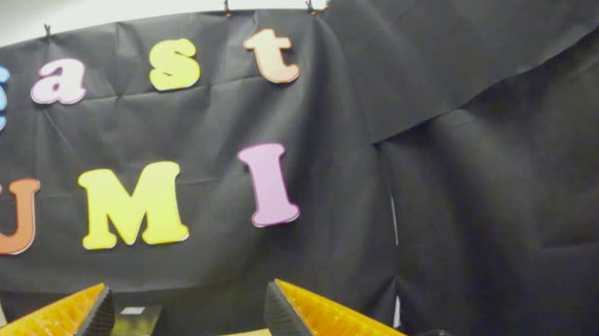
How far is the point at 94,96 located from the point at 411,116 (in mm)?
1093

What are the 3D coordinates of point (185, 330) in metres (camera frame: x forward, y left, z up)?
(0.844, 0.321, -0.616)

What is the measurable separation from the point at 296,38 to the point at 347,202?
78.6 cm

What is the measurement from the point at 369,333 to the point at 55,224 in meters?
1.034

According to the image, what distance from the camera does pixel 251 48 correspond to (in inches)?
45.73

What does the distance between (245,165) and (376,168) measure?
49.2cm

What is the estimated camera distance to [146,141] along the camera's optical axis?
3.100 feet

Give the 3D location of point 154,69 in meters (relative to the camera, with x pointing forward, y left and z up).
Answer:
(1.013, 0.516, 0.427)

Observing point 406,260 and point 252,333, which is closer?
point 252,333

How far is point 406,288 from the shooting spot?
0.987 m

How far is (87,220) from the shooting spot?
2.636ft

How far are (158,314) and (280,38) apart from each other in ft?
3.975

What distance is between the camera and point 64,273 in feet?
2.354

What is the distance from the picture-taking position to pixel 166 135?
0.975m

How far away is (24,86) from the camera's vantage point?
2.599 feet

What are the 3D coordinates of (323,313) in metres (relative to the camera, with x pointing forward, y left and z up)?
(0.122, -0.016, -0.070)

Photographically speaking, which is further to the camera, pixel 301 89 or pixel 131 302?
pixel 301 89

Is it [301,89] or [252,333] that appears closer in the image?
[252,333]

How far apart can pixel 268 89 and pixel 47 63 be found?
901mm

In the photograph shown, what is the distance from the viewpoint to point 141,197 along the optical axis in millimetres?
899

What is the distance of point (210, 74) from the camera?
1091mm
